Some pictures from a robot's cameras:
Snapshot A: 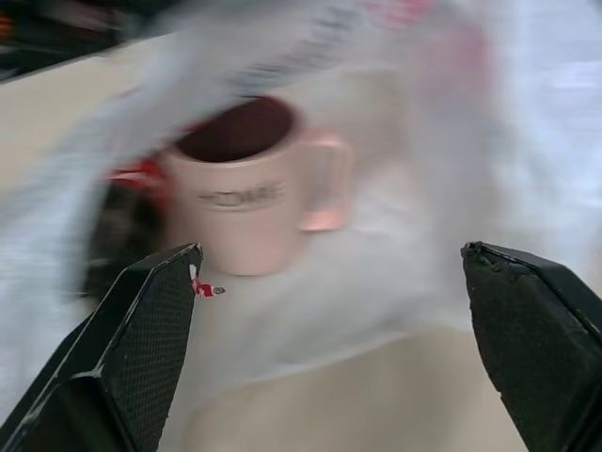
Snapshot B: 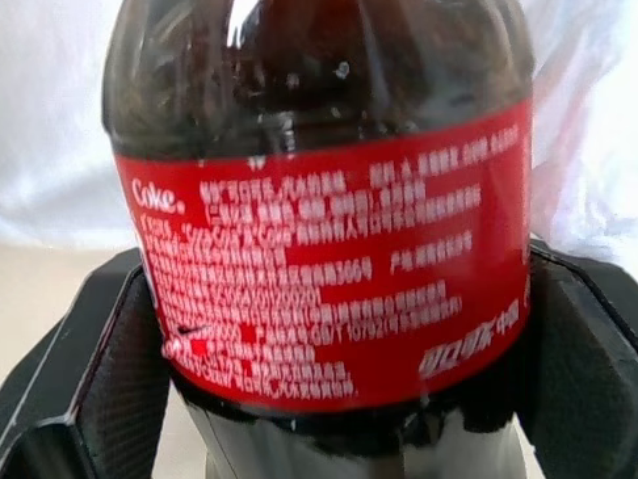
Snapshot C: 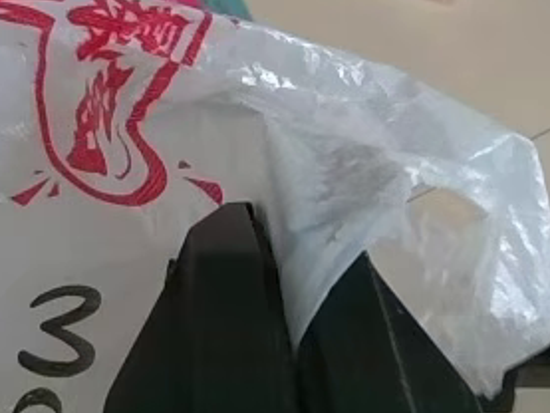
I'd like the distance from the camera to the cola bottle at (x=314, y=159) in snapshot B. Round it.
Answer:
5 centimeters
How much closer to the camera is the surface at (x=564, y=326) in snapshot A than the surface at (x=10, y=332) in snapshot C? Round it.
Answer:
5 centimeters
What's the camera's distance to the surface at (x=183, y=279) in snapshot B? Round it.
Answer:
6 centimeters
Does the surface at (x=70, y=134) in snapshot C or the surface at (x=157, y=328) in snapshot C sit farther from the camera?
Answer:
the surface at (x=70, y=134) in snapshot C
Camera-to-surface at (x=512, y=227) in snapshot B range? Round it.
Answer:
6 centimeters
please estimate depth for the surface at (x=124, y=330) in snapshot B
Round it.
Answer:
7 centimeters
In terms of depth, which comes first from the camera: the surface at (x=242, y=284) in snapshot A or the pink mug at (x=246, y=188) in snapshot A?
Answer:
the pink mug at (x=246, y=188) in snapshot A
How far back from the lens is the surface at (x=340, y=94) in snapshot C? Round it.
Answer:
11 centimeters
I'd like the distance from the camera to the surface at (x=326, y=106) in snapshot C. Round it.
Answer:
11 centimeters
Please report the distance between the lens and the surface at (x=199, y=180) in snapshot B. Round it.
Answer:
6 centimeters
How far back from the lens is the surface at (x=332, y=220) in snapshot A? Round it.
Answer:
25 centimeters
